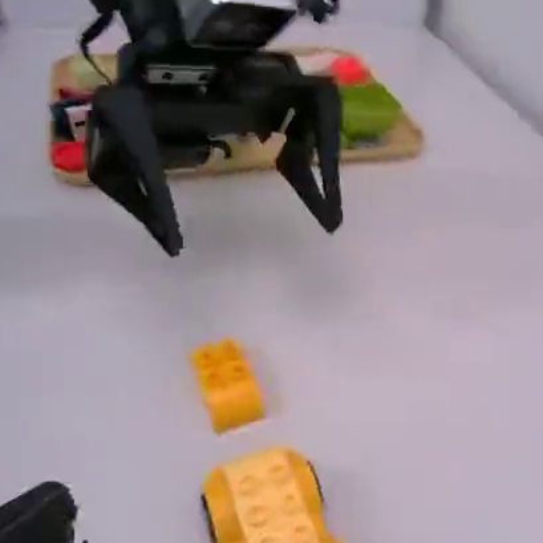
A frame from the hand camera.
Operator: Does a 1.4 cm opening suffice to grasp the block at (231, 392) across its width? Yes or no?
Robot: No.
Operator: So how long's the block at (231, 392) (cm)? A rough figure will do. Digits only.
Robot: 6
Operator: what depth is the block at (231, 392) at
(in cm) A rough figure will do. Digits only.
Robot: 31
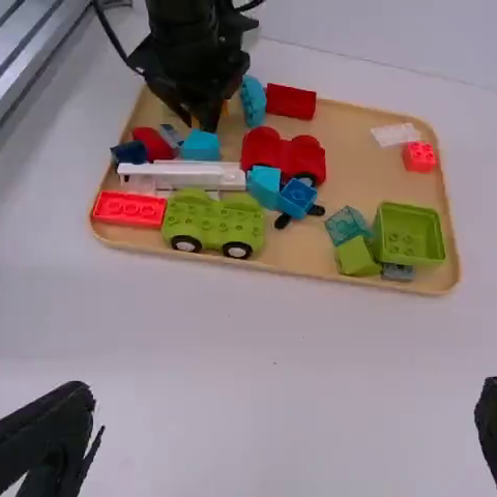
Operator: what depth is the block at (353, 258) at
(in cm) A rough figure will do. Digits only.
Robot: 40
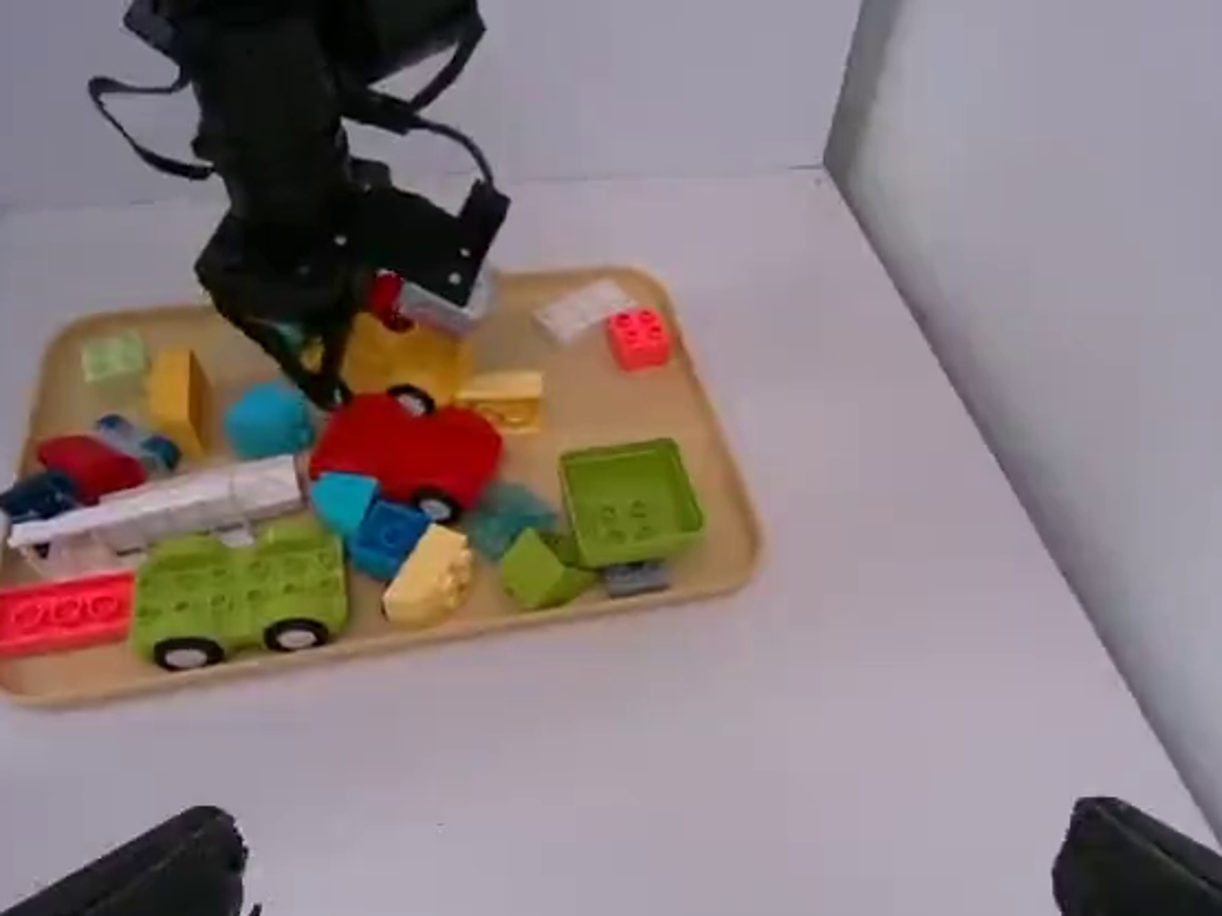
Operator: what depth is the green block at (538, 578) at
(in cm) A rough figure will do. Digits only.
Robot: 43
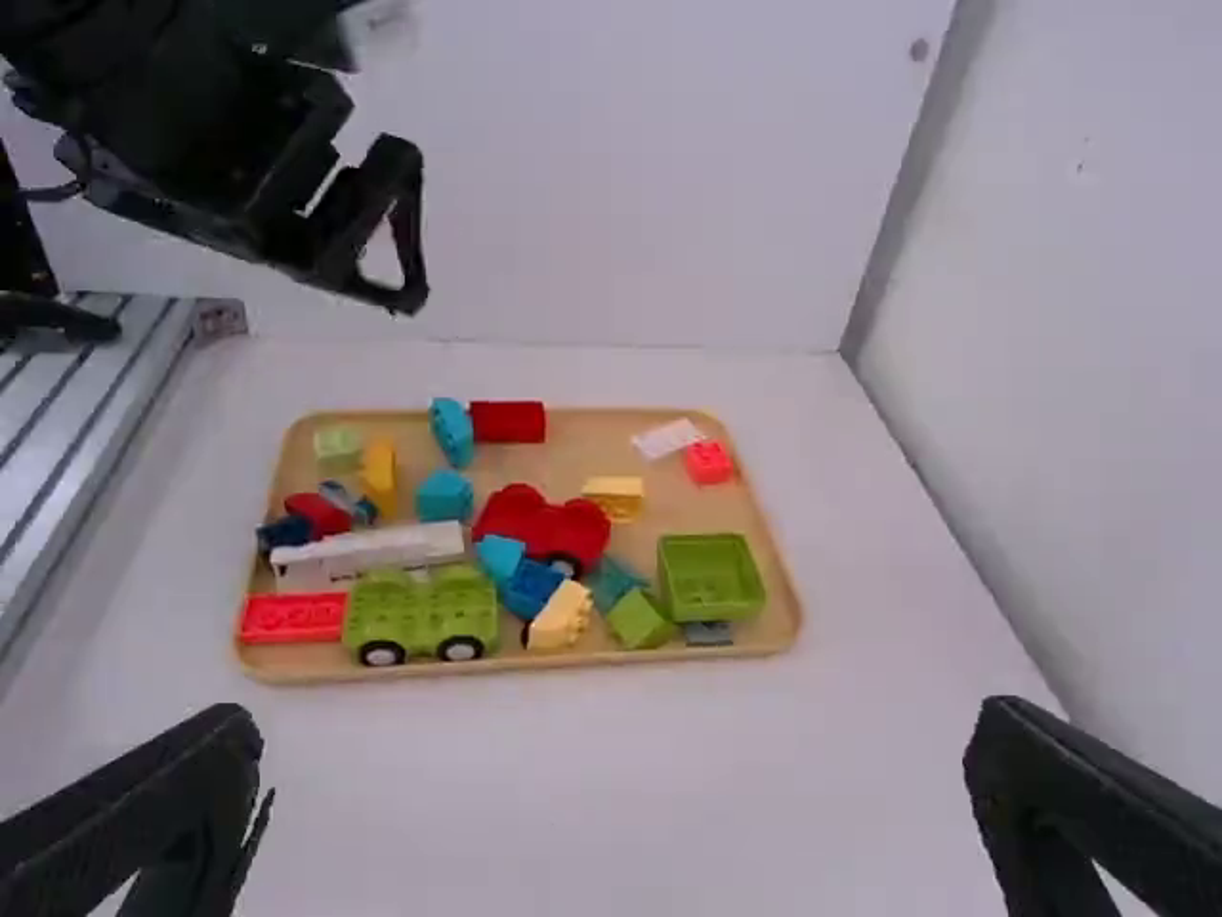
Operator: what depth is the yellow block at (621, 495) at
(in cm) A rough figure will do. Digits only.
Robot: 57
